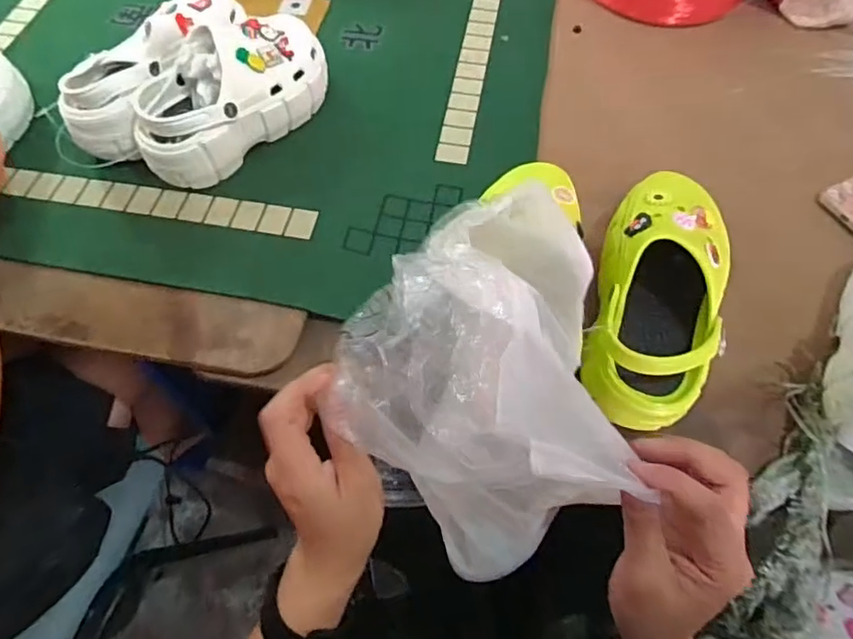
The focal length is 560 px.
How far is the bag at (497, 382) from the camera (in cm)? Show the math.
Endpoints: (463, 203), (613, 504)
Real size ≈ 21.0 cm
Size in pixels = sqrt((613 - 463)^2 + (504 - 203)^2) = 336 px
Depth = focal length * real size / size in pixels = 560 * 21.0 / 336 = 35.0 cm
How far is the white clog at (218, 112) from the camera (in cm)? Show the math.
Endpoints: (141, 157), (315, 34)
Real size ≈ 24.8 cm
Size in pixels = sqrt((315 - 141)^2 + (157 - 34)^2) = 213 px
Depth = focal length * real size / size in pixels = 560 * 24.8 / 213 = 65.2 cm
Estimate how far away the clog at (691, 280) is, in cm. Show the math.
Endpoints: (680, 172), (633, 430)
Real size ≈ 24.2 cm
Size in pixels = sqrt((680 - 633)^2 + (430 - 172)^2) = 262 px
Depth = focal length * real size / size in pixels = 560 * 24.2 / 262 = 51.7 cm
